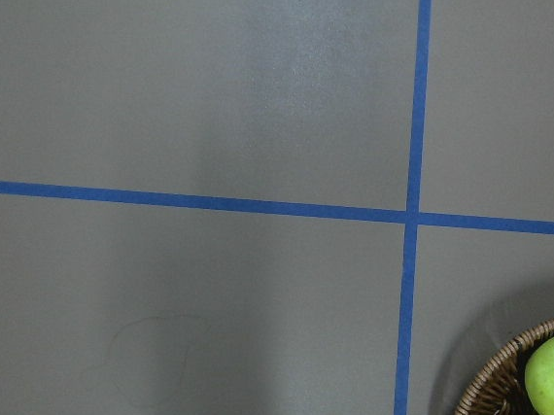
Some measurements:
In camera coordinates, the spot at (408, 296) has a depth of 34.9 centimeters.
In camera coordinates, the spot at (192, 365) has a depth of 34.9 centimeters.
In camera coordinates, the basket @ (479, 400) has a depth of 32.5 centimeters.
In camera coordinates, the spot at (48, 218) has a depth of 36.3 centimeters.
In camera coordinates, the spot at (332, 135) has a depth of 36.2 centimeters.
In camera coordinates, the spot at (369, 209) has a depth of 35.6 centimeters.
